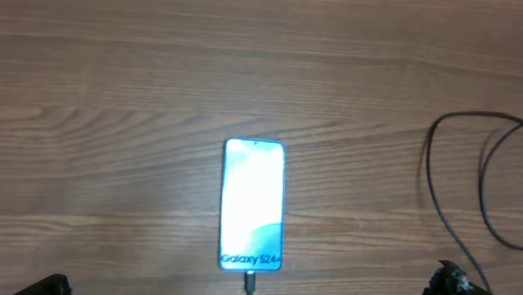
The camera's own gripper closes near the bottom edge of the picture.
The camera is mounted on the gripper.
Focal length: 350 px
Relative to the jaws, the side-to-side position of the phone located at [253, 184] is 1.5 cm to the right.
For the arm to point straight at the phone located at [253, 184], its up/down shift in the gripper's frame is 12.7 cm down.
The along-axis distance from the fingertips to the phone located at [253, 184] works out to 30.0 cm.
